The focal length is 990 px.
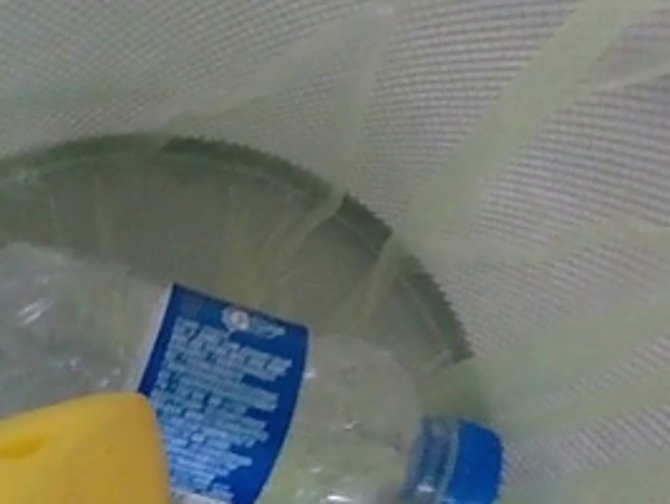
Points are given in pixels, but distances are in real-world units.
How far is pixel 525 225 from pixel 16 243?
0.152 meters

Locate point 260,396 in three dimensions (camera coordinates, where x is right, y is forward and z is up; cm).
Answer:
(-1.9, 28.5, -3.9)

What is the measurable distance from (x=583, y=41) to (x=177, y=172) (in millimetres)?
168

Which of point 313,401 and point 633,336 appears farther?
point 313,401

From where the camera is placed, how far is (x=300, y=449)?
294 mm

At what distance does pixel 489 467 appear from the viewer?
0.315 meters

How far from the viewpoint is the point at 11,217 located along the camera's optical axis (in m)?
0.321

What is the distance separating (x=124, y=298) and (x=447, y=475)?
0.364 feet

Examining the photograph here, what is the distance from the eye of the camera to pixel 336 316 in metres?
0.336

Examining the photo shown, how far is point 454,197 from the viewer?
0.289m

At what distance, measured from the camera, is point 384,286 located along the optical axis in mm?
342

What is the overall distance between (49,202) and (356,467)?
0.412ft

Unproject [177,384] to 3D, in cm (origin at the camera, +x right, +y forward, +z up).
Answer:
(-4.1, 28.0, -3.5)

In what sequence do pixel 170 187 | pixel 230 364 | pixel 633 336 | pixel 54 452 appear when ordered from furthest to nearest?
pixel 170 187, pixel 230 364, pixel 633 336, pixel 54 452

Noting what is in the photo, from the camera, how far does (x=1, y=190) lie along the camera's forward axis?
0.323 metres

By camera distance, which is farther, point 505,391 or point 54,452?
point 505,391

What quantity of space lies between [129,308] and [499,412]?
0.386ft

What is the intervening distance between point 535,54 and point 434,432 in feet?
0.471

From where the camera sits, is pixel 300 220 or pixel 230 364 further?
pixel 300 220

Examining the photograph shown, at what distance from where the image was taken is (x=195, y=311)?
288 millimetres

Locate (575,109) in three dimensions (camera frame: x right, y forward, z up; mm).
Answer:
(55, 221, 33)

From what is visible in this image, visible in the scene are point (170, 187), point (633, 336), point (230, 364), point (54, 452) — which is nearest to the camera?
point (54, 452)

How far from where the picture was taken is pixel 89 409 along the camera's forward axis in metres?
0.093
